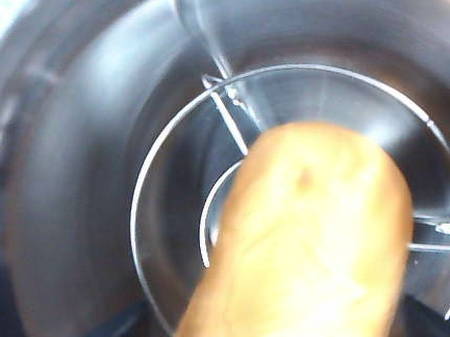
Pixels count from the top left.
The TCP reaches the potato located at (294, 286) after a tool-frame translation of 0.00 m to the right, 0.02 m up and 0.01 m back.
